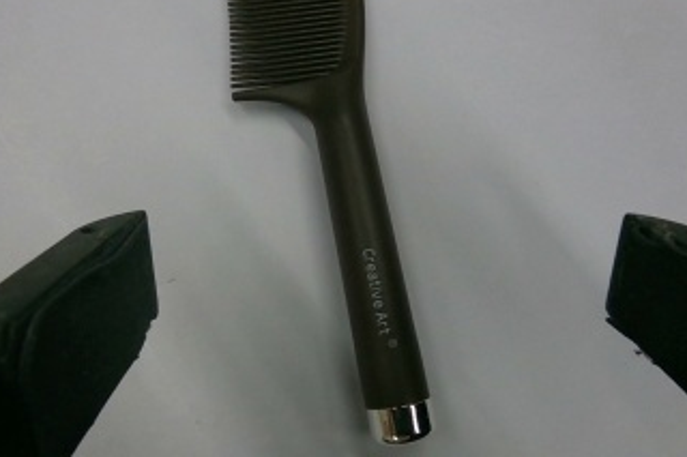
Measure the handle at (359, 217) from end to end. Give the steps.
Physical span: about 9.2 cm
Edges: (337, 104), (398, 405)
Span in pixels = sqrt((398 - 337)^2 + (405 - 104)^2) = 307 px
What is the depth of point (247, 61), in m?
0.17
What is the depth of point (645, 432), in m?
0.15
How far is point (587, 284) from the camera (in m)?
0.17
